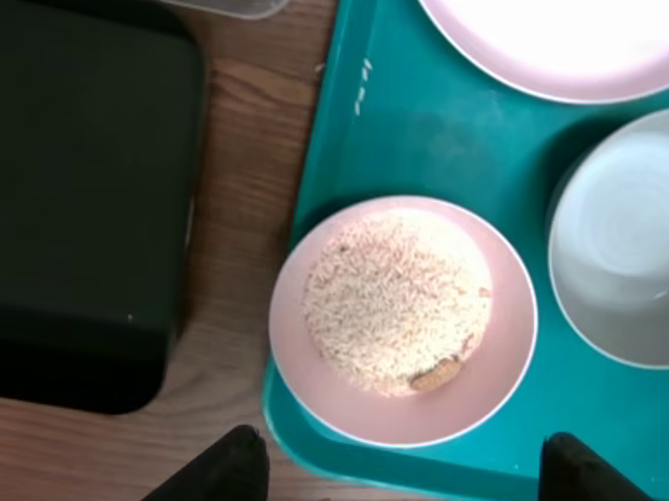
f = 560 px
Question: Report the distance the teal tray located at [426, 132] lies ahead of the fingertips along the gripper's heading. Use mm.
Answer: About 205 millimetres.

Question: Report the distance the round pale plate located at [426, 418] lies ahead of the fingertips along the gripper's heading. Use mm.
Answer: About 144 millimetres.

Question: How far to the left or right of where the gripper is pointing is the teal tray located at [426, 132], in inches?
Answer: Maybe 0.4 inches to the right.

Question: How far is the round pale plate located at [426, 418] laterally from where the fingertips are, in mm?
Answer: 10 millimetres to the right, more or less.

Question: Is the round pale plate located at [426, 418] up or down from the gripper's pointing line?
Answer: Go down.

